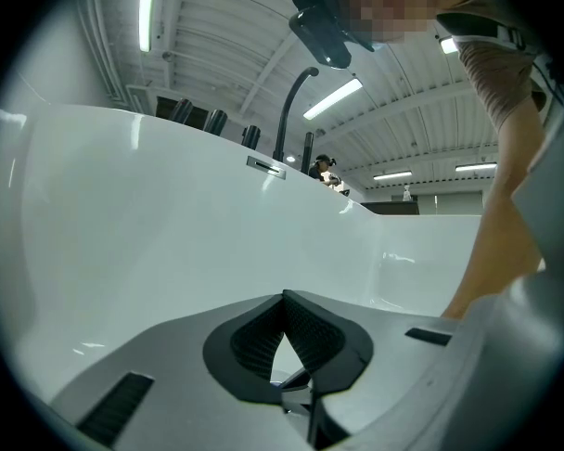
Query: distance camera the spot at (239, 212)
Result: About 11.6 inches.
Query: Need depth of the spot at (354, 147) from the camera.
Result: About 120.7 inches.
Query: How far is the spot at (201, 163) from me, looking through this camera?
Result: About 9.9 inches.
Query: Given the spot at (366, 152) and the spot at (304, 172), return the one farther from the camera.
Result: The spot at (366, 152).
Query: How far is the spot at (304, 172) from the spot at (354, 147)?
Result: About 145.5 inches.
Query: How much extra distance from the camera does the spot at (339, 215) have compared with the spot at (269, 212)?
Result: About 5.8 inches.
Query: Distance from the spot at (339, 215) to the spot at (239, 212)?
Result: About 13.7 inches.
